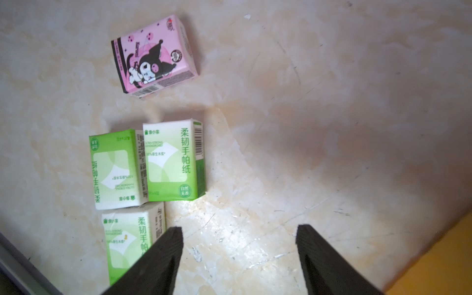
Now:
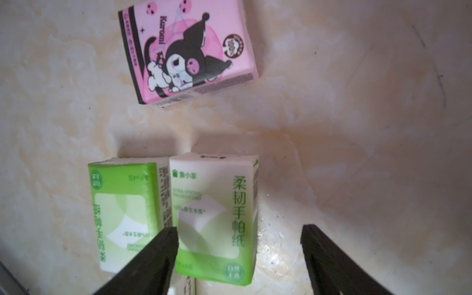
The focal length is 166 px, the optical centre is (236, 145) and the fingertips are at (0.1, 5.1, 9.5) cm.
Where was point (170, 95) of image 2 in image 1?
[143, 86]
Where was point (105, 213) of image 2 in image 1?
[100, 166]
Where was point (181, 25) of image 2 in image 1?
[148, 46]
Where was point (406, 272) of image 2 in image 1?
[296, 186]
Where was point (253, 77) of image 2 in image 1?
[194, 74]
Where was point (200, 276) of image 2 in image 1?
[164, 198]
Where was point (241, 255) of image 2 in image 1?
[188, 178]
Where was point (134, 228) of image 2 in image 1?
[120, 173]
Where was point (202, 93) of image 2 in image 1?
[164, 86]
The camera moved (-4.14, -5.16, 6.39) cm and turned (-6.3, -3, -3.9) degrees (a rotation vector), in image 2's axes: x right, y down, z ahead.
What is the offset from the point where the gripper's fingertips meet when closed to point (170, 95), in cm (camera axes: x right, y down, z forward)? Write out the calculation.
Same point in image 1: (143, 86)
Lens distortion: small, but non-square pixels can throw off triangulation
Estimated depth ~ 10.1 cm
Right of the camera = (x - centre x) * depth / focal length = (170 - 236) * 10.1 / 166 = -4.0 cm
Down from the camera = (y - centre y) * depth / focal length = (95 - 145) * 10.1 / 166 = -3.0 cm
Offset = (right, down, depth) - fingertips = (-4.0, -3.0, 10.1) - (0.1, 5.1, 9.5) = (-4.1, -8.1, 0.6) cm
Between the fingers? no
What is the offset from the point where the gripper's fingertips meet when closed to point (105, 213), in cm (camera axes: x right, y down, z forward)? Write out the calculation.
Same point in image 1: (100, 166)
Lens distortion: small
Without the rotation = (100, 166) rotated by (6.3, 3, 3.9) degrees = (114, 139)
Parallax in y = 139 - 213 = -74 px
Pixels from centre = 139 - 145 = -6 px
Depth = (focal length * move down - pixels from centre * move ahead) / parallax = (166 * (-5.16) - (-6) * 6.39) / (-74) = (-856.56 - (-38.34)) / (-74) = -818.22 / (-74) = 11.1 cm
Right of the camera ~ -8.8 cm
Down from the camera ~ 4.3 cm
Offset = (right, down, depth) - fingertips = (-8.8, 4.3, 11.1) - (0.1, 5.1, 9.5) = (-8.9, -0.8, 1.6) cm
Between the fingers? no
